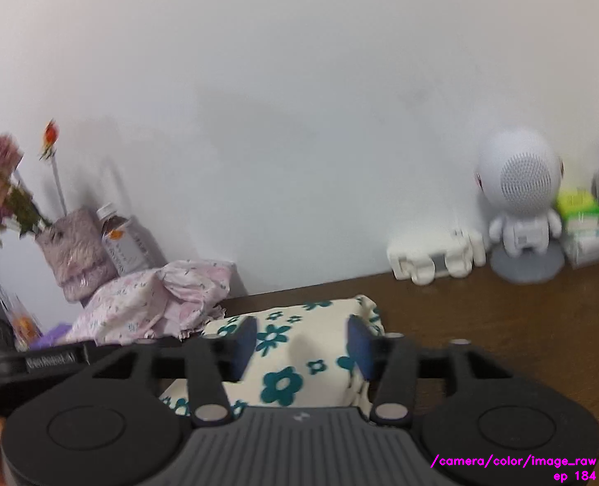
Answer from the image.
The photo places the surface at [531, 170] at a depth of 18.8 centimeters.
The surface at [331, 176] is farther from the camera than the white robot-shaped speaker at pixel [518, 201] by 11.8 centimeters.
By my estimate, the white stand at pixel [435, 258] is 28.7 centimeters from the camera.
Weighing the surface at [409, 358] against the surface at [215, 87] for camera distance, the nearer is the surface at [409, 358].
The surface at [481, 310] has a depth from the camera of 22.6 centimeters.
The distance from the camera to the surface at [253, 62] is 29.3 centimeters.
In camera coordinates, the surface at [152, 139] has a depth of 38.5 centimeters.
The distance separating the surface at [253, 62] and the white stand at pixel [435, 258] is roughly 28.2 centimeters.
